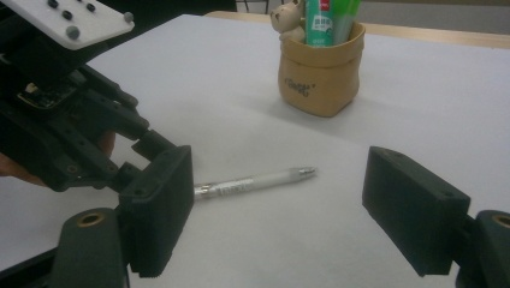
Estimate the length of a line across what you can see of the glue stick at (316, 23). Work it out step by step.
True span ≈ 2.4 cm
Edge pixels: (306, 23), (332, 23)
Span in pixels = 332 − 306 = 26 px
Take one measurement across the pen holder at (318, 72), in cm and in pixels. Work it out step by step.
True span ≈ 7.4 cm
Edge pixels: (280, 62), (357, 71)
Span in pixels = √((357 − 280)² + (71 − 62)²) = 78 px
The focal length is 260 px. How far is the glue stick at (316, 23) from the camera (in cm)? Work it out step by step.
Distance = focal length × true span / span in pixels = 260 × 2.4 / 26 = 24.0 cm
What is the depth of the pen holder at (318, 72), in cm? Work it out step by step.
Distance = focal length × true span / span in pixels = 260 × 7.4 / 78 = 24.7 cm
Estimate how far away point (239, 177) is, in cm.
23.2
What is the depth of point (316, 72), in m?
0.240
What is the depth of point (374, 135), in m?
0.246
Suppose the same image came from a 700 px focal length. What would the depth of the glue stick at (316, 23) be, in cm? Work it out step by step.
Distance = focal length × true span / span in pixels = 700 × 2.4 / 26 = 64.6 cm
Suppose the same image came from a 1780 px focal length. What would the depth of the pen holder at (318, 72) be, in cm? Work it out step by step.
Distance = focal length × true span / span in pixels = 1780 × 7.4 / 78 = 168.9 cm
